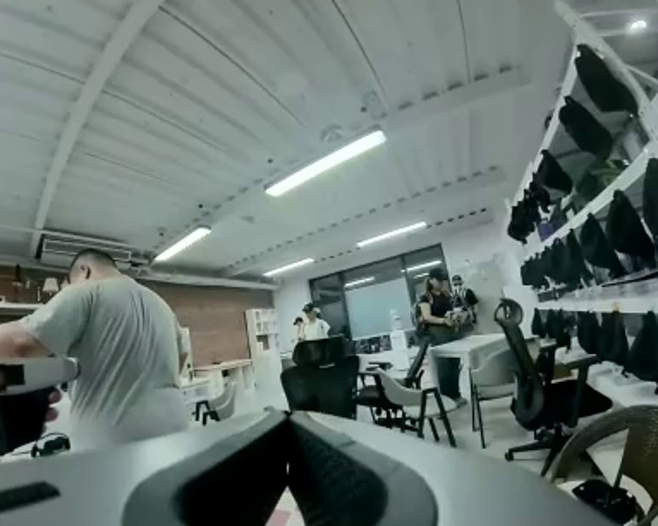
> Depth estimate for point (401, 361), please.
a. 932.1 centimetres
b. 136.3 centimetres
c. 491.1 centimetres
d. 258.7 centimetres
c
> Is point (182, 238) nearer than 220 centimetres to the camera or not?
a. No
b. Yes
a
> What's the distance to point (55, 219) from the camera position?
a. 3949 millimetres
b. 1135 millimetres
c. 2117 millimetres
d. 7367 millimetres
c
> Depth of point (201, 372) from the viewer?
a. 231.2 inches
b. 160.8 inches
b
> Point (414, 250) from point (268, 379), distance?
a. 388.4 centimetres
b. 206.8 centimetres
a
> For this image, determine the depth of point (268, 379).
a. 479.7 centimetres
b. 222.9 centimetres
a
